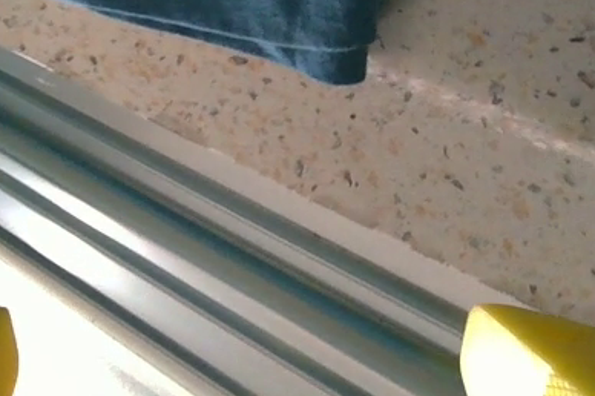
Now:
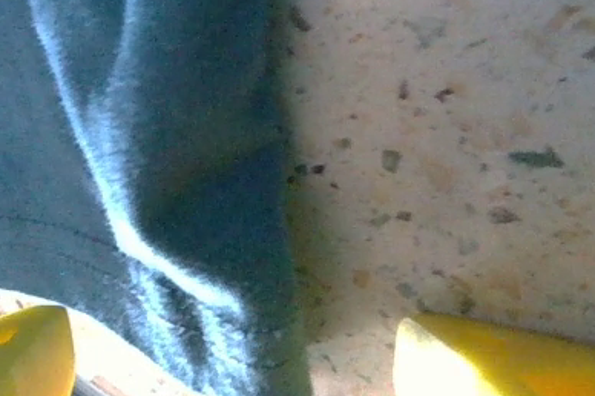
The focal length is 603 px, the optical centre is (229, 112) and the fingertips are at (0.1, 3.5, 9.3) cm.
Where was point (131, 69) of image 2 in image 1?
out of view
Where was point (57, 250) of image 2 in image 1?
out of view
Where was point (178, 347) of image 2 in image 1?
[276, 8]
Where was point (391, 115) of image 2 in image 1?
out of view
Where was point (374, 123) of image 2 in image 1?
out of view
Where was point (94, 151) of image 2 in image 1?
out of view
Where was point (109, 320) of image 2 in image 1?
[205, 19]
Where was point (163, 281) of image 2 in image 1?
out of view
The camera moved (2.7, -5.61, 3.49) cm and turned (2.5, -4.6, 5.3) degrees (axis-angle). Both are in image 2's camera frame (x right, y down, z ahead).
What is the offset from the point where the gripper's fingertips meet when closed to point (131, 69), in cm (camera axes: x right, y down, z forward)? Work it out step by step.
In image 1: out of view, so can't triangulate
Depth ≈ 7.8 cm
Right of the camera = (x − centre x) × depth ÷ focal length = (131 − 229) × 7.8 ÷ 603 = -1.3 cm
Down from the camera = (y − centre y) × depth ÷ focal length = (69 − 112) × 7.8 ÷ 603 = -0.6 cm
Offset = (right, down, depth) − fingertips = (-1.3, -0.6, 7.8) − (0.1, 3.5, 9.3) = (-1.4, -4.1, -1.5) cm
Between the fingers? no
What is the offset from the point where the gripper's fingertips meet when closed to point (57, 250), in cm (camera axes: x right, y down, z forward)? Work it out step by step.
In image 1: out of view, so can't triangulate
Depth ≈ 12.2 cm
Right of the camera = (x − centre x) × depth ÷ focal length = (57 − 229) × 12.2 ÷ 603 = -3.5 cm
Down from the camera = (y − centre y) × depth ÷ focal length = (250 − 112) × 12.2 ÷ 603 = 2.8 cm
Offset = (right, down, depth) − fingertips = (-3.5, 2.8, 12.2) − (0.1, 3.5, 9.3) = (-3.6, -0.7, 2.9) cm
Between the fingers? no
